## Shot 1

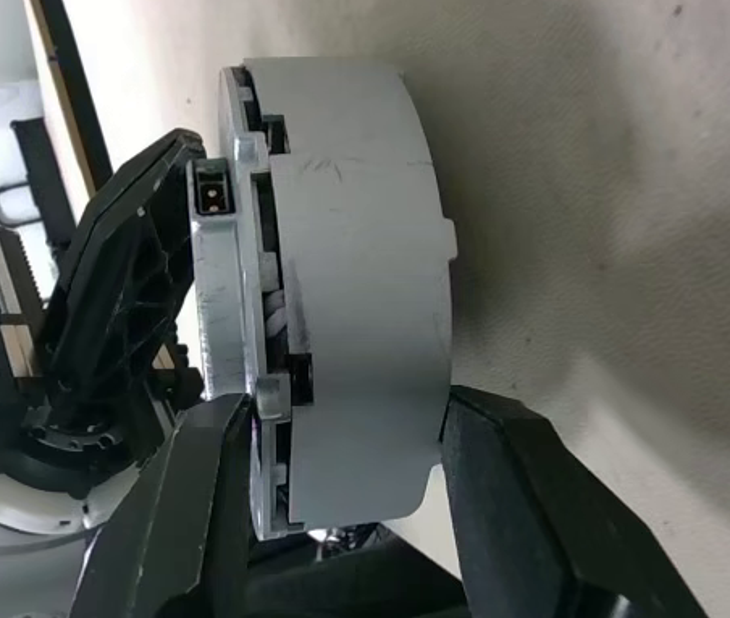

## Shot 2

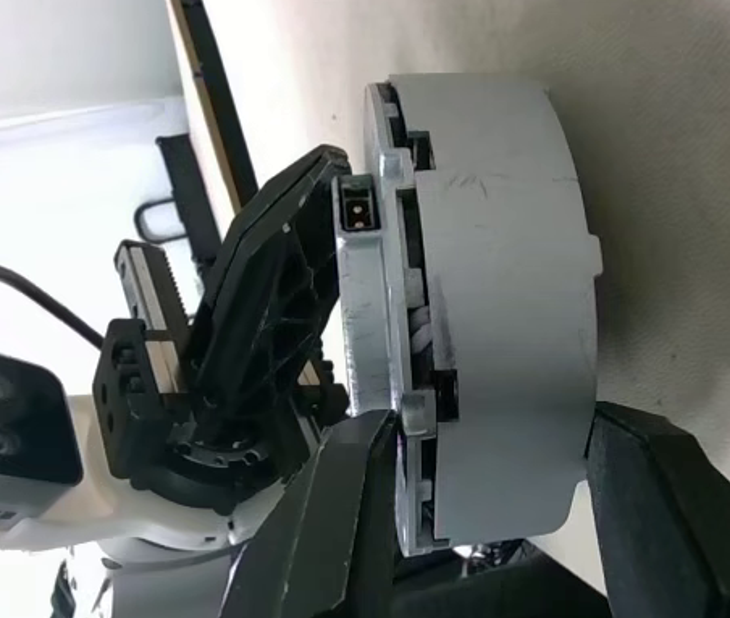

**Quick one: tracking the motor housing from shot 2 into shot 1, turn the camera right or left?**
left

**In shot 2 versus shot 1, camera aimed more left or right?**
left

